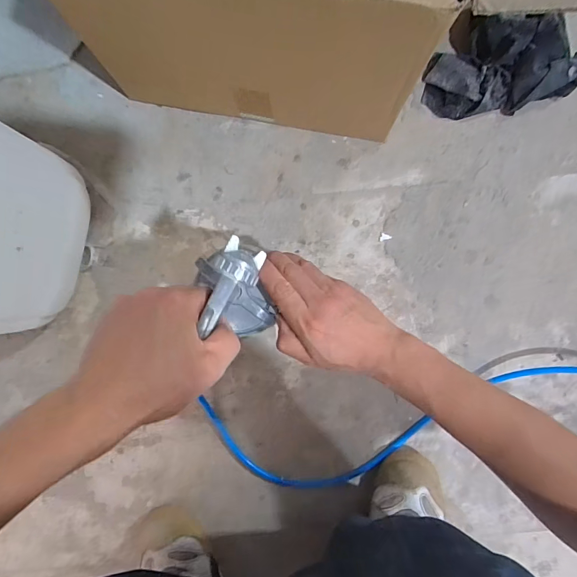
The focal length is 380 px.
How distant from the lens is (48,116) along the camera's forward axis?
54.9 cm

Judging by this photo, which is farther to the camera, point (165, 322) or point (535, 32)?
point (535, 32)

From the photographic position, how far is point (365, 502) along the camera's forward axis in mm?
510

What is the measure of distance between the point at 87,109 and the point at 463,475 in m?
0.740

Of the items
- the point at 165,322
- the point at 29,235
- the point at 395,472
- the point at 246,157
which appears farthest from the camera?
the point at 246,157

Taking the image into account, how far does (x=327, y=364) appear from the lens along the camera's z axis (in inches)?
14.16

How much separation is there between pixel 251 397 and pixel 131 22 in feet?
1.503

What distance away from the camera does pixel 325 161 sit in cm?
53.4

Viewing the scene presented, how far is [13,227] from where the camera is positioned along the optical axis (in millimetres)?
392

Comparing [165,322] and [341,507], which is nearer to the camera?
[165,322]

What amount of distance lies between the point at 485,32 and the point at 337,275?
362mm

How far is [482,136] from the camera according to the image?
1.753ft

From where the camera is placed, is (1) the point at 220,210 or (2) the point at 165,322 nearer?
(2) the point at 165,322

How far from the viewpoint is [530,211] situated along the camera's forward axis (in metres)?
0.528

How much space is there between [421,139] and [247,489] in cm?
54.8

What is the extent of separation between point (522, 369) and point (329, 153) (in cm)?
40.7

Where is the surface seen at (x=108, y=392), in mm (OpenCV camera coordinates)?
(-112, 65, 234)

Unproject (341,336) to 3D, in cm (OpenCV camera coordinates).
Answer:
(5.0, 4.5, 34.8)

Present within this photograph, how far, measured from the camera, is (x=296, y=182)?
1.756 feet

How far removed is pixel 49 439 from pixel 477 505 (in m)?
0.553

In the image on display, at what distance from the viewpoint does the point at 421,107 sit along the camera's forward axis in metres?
0.538

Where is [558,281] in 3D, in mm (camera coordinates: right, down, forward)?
(384, -9, 528)

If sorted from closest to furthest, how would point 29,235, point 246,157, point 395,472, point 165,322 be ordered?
point 165,322
point 29,235
point 395,472
point 246,157
